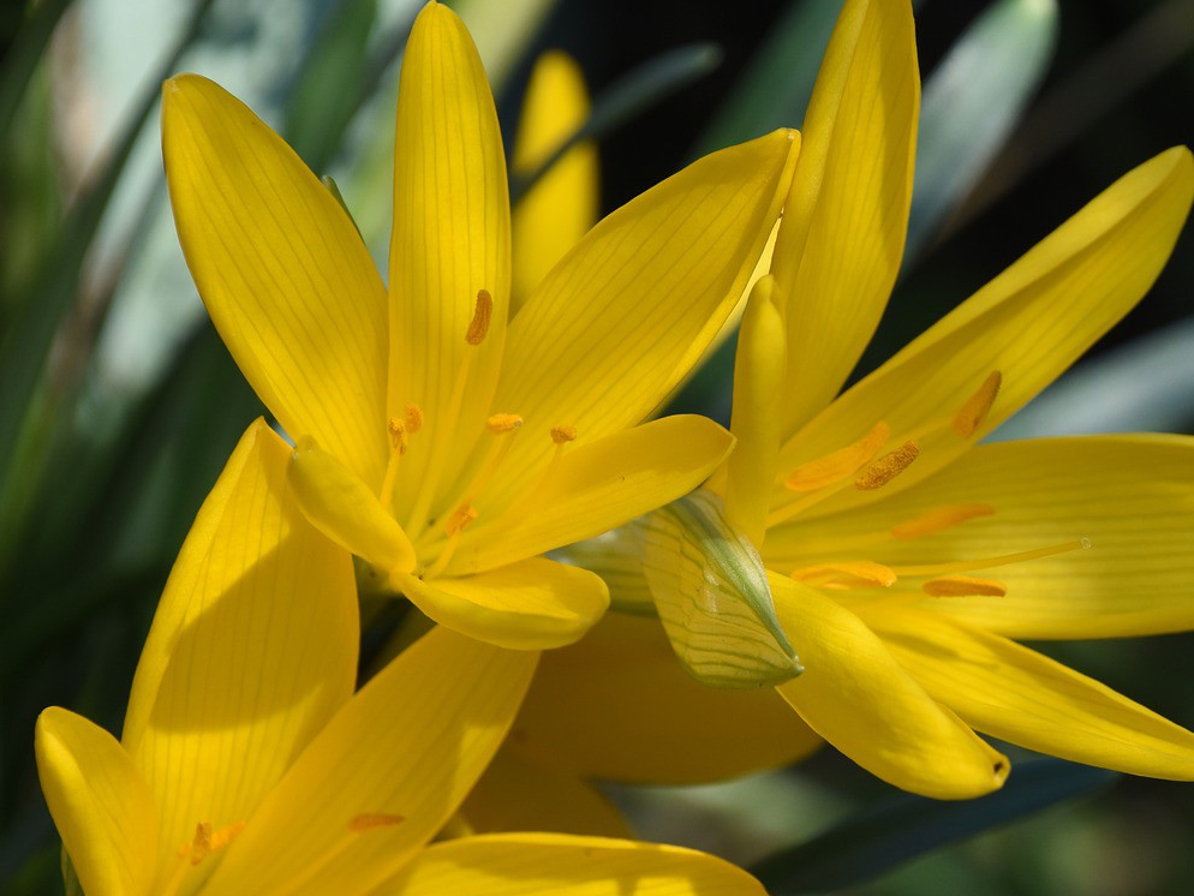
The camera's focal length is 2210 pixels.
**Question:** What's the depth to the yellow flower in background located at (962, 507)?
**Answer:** 15.8 cm

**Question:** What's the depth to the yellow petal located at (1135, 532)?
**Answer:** 15.8 cm

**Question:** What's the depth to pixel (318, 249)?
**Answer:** 14.4 cm

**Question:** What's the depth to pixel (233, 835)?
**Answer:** 14.8 cm

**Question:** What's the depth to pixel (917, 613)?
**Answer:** 15.3 cm

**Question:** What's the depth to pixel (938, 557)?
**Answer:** 16.1 cm

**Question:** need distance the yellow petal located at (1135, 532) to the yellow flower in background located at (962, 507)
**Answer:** 1.2 cm

